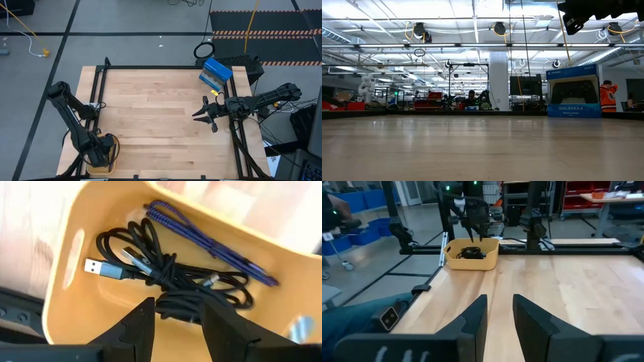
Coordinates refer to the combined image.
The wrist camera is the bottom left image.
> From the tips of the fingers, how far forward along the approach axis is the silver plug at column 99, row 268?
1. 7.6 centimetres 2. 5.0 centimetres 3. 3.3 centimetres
2. 5.0 centimetres
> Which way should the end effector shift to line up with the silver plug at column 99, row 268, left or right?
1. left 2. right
1. left
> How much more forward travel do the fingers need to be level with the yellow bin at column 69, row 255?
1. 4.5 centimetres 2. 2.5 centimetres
2. 2.5 centimetres
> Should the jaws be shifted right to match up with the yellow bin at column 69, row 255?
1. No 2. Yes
1. No
